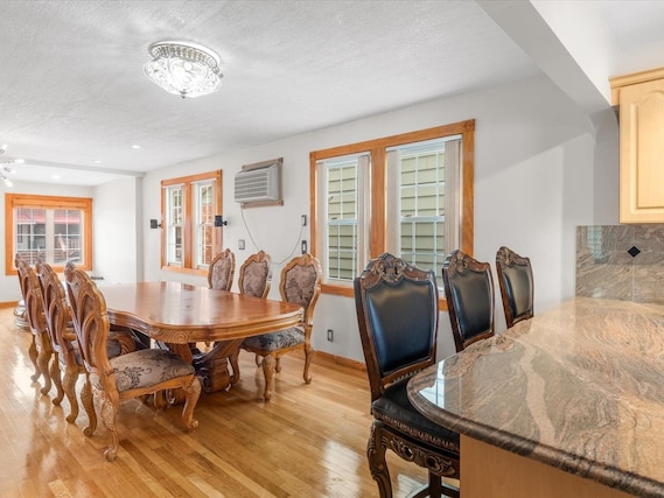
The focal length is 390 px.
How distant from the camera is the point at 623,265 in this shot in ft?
8.11

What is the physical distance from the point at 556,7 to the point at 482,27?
0.77m

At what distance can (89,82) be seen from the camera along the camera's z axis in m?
2.97

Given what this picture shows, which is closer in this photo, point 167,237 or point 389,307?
point 389,307

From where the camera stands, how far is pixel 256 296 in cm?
383

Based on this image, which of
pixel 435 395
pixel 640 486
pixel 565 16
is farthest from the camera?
pixel 565 16

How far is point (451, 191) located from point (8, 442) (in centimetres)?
349

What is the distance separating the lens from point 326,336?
13.7 feet

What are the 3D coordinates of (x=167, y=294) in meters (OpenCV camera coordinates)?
(-1.52, 0.42, 3.67)

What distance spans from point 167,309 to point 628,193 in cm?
305

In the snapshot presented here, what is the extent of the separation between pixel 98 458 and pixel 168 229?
15.3ft

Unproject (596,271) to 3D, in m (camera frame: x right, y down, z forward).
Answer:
(1.77, 0.15, 2.57)

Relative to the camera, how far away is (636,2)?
193 centimetres

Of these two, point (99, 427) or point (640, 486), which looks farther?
point (99, 427)

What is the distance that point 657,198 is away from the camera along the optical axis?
2.11 metres

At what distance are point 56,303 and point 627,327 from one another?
329cm

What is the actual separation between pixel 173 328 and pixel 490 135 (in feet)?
8.57

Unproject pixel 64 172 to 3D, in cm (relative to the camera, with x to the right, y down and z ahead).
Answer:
(-461, -133, 692)

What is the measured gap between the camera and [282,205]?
182 inches

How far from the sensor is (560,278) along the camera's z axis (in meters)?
2.69

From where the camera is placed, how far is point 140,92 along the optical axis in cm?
319

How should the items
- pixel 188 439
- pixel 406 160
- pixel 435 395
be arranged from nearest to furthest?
1. pixel 435 395
2. pixel 188 439
3. pixel 406 160

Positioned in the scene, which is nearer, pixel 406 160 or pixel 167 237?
pixel 406 160
